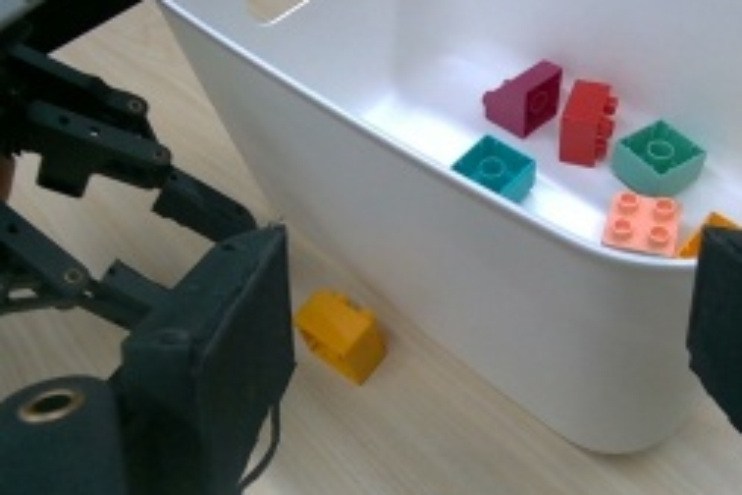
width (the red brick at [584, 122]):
1 inch.
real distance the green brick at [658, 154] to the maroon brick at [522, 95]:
3 inches.
